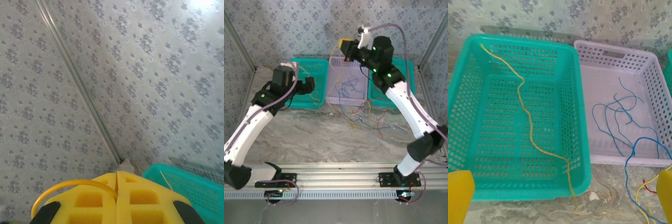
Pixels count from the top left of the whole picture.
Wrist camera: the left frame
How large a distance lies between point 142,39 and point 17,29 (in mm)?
442

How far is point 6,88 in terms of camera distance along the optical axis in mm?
611

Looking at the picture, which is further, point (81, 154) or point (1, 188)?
point (81, 154)

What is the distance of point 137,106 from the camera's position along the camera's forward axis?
622 millimetres

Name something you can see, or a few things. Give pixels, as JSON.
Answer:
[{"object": "looping yellow cable", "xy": [72, 183]}]

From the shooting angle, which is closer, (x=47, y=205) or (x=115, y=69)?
(x=47, y=205)

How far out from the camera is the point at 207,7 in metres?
0.33

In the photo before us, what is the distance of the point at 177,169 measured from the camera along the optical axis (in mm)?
565

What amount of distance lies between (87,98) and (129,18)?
411 mm

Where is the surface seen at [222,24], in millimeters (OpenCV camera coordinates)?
(201, -160, 326)

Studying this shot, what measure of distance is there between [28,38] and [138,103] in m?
0.45

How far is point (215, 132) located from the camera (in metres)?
0.46

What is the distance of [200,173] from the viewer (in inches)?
22.82

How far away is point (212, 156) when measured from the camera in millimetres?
510

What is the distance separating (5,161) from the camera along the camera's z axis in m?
0.62

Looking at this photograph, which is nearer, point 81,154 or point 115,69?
point 115,69

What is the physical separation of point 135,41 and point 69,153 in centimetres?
51.8

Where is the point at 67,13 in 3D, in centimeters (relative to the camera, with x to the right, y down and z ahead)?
(-14.9, -32.8, 60.6)
